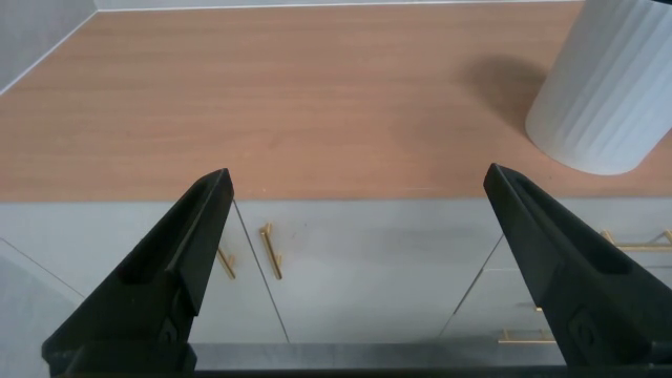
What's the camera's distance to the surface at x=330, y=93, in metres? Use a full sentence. The surface at x=330, y=93 sits 0.571 m from the camera.
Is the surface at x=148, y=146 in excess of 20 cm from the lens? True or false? True.
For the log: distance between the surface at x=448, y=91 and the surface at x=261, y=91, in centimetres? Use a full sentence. The Euclidean distance from the surface at x=448, y=91 to the surface at x=261, y=91 measures 31.9 cm.
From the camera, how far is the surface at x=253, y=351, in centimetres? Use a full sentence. From the viewpoint of this photo, the surface at x=253, y=351 is 109.3 cm away.
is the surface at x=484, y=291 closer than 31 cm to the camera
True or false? False.
